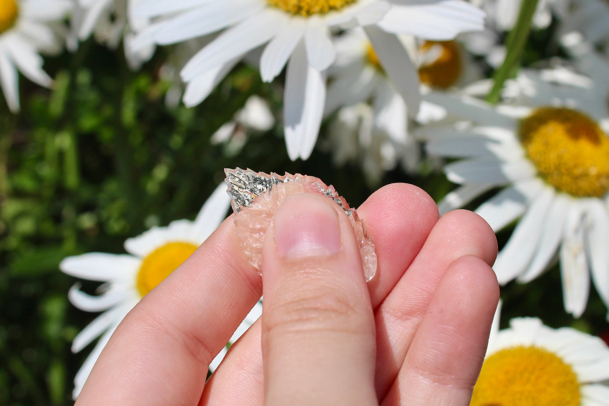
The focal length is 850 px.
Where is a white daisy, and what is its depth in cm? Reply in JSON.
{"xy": [135, 273], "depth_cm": 24.2}
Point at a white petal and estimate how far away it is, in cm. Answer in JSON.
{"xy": [302, 104], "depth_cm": 21.3}
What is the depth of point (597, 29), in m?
0.30
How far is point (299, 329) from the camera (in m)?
0.16
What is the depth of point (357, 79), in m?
0.29
